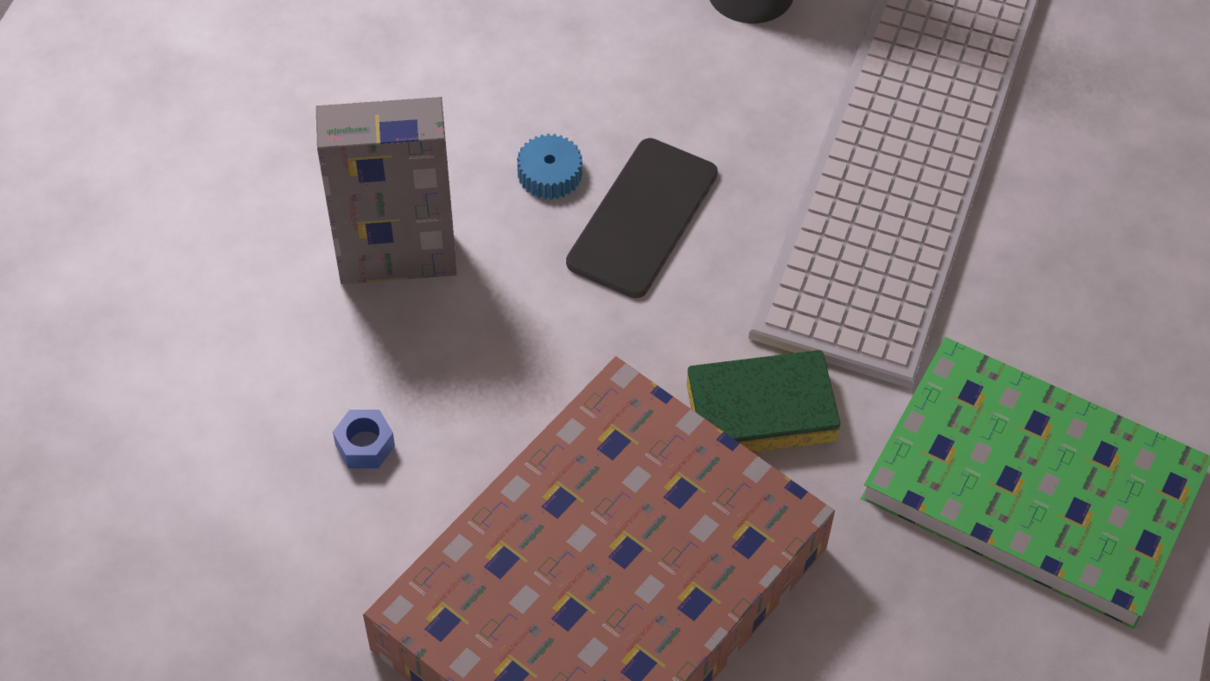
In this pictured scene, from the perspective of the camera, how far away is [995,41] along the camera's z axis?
5.640ft

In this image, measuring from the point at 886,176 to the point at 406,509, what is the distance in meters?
0.47

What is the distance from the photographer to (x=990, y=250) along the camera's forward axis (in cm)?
162.5

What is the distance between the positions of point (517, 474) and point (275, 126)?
16.40 inches

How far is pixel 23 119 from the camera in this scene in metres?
1.69

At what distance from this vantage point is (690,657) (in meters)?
1.37

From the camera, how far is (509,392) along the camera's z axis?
1.55 metres

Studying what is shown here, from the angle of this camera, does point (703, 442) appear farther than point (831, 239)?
No

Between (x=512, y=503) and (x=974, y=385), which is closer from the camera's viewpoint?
(x=512, y=503)

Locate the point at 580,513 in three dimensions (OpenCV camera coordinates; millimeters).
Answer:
(-17, 120, 1428)

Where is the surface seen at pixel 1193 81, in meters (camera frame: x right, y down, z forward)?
(0.493, -0.217, 1.720)

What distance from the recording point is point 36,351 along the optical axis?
156.5 cm

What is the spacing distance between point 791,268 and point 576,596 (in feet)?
1.14

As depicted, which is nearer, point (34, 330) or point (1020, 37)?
point (34, 330)

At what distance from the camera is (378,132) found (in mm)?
1462

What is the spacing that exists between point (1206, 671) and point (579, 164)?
1.12 m

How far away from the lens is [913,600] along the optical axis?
4.793 feet

